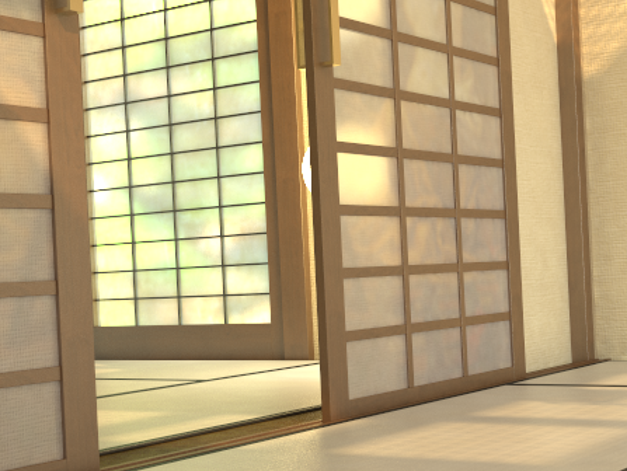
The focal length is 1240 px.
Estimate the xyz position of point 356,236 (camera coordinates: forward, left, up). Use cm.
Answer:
(362, -12, 0)

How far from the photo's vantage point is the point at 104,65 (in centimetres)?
673

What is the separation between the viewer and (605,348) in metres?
5.23

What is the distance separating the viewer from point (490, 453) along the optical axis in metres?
2.72

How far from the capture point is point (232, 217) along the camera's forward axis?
6.27 meters

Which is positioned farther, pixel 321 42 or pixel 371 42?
pixel 371 42

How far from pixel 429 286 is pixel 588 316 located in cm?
143

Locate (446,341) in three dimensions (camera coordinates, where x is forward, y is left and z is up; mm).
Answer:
(4061, -430, -344)

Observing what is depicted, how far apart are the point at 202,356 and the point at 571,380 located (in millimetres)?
2484

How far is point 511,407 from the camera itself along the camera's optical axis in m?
3.59

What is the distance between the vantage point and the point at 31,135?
2.55m

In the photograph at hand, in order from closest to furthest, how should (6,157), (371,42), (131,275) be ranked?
(6,157) < (371,42) < (131,275)

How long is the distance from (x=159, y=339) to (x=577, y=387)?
2936mm

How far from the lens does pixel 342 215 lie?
3.56 m

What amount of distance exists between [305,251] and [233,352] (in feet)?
2.23

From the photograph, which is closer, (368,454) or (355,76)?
(368,454)

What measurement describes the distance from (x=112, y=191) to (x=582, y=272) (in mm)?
2697

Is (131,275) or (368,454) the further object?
(131,275)

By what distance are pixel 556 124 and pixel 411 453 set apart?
2.71 m

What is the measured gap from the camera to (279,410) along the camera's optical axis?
3758mm

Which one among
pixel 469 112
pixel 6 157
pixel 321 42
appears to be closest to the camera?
pixel 6 157

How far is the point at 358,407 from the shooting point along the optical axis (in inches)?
140

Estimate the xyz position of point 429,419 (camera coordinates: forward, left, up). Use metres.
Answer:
(3.37, -0.31, -0.50)
